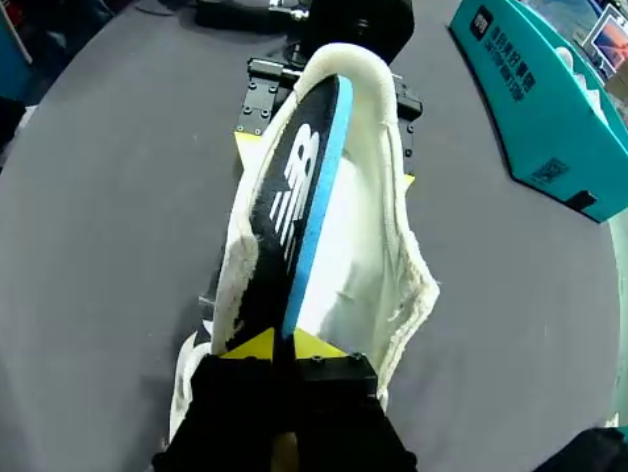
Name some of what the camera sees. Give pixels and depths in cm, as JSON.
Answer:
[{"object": "black-and-blue insole", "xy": [298, 189], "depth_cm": 10.5}]

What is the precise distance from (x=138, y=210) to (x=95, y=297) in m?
0.077

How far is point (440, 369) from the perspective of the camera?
0.607 feet

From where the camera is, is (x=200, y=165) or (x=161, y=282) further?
(x=200, y=165)

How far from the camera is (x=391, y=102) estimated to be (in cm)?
11.9

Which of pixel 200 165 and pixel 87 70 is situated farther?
pixel 87 70

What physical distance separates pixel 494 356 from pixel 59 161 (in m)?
0.452

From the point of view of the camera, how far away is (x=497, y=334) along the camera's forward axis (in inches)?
7.95

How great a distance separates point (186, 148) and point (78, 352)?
19.1cm

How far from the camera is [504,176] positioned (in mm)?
265

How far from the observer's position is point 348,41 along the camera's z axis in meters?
0.150

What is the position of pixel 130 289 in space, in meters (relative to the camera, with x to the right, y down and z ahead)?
(-0.129, 0.039, 0.165)

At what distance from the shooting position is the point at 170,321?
0.540 feet

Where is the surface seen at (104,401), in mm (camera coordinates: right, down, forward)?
(-147, 123, 132)

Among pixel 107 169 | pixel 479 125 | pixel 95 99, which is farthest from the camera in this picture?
pixel 479 125

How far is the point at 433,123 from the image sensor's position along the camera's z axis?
0.877ft

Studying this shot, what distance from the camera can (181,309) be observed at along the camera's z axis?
169 millimetres

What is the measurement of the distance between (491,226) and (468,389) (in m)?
0.153
